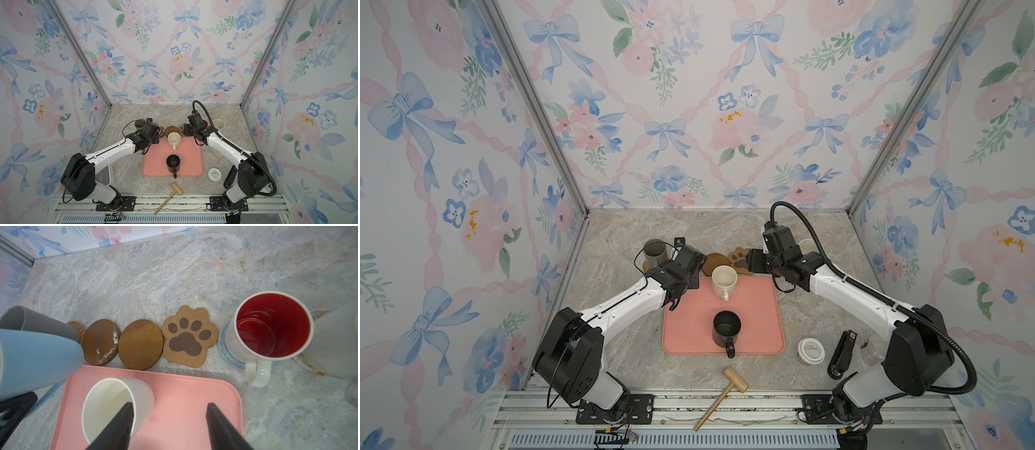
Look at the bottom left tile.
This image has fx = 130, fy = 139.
Q: How far forward must the end effector still travel before its fingertips come level with the cream mug at <116, 406>?
A: 3.5 inches
Q: Measure the sideways offset of the paw coaster at <189, 336> from the jaws.
A: 1.7 inches right
Q: do i go right to grab the scratched wooden coaster at <101, 342>?
A: no
Q: Left/right offset of the plain wooden coaster at <140, 344> with respect to the end effector?
A: 2.4 inches left
